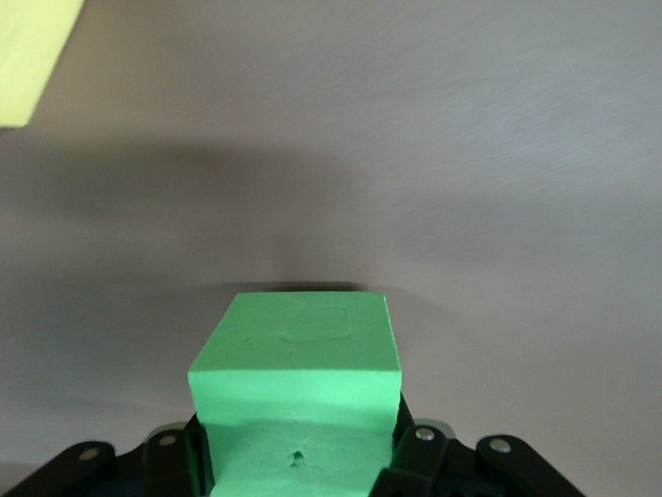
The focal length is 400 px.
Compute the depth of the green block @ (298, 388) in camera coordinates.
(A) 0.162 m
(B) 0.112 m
(B) 0.112 m
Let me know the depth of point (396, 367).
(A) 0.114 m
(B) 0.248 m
(A) 0.114 m
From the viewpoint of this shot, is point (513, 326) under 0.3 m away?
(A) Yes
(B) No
(A) Yes
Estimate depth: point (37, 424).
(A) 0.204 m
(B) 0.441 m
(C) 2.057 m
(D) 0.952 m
(A) 0.204 m
